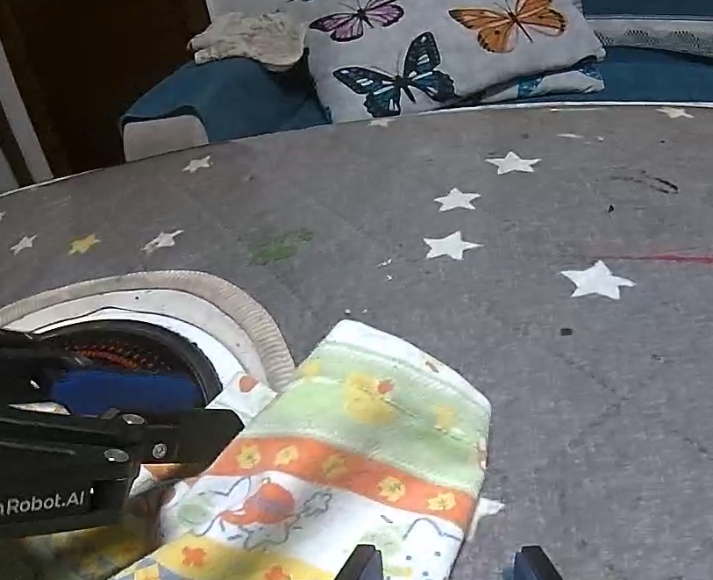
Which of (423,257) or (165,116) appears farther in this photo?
(165,116)

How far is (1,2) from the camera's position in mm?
1978

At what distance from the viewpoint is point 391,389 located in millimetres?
191

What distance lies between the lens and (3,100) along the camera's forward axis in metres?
2.241

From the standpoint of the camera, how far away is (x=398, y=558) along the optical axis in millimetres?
163

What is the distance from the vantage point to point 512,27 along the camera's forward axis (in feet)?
4.278

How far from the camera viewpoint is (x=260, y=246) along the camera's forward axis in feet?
1.140

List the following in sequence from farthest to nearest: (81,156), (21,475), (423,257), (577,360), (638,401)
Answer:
(81,156) → (423,257) → (577,360) → (638,401) → (21,475)

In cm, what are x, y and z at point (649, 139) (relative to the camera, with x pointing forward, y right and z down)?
(36.5, 17.5, -9.8)

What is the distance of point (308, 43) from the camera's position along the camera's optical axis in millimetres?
1439

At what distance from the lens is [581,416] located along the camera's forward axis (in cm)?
20.2

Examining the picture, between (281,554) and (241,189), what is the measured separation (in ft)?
0.966

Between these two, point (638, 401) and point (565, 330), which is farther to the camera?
point (565, 330)

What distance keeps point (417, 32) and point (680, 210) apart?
1169 millimetres

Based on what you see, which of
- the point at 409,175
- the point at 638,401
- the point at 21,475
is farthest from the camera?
the point at 409,175

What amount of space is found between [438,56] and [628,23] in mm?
566

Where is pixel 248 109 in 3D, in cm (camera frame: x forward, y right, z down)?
(133.5, -23.2, -38.5)

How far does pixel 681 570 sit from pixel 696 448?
4.6 centimetres

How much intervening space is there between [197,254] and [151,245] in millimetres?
46

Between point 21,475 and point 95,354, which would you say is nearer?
point 21,475

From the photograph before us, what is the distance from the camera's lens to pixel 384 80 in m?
1.340

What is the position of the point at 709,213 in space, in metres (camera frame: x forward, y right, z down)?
(0.286, 0.170, -0.043)

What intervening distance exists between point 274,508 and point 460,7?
136.7cm
